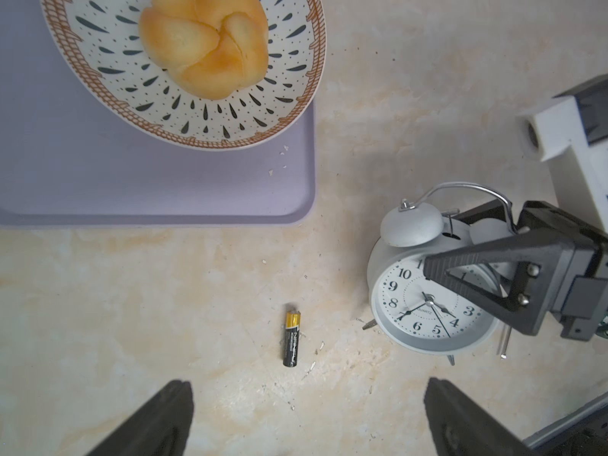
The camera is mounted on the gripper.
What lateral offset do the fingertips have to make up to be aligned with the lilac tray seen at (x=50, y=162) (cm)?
18.8 to the left

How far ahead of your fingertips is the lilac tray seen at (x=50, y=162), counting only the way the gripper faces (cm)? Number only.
13.5

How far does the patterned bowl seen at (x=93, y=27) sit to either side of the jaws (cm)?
15.1 to the left

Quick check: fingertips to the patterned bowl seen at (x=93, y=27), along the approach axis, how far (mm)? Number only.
171

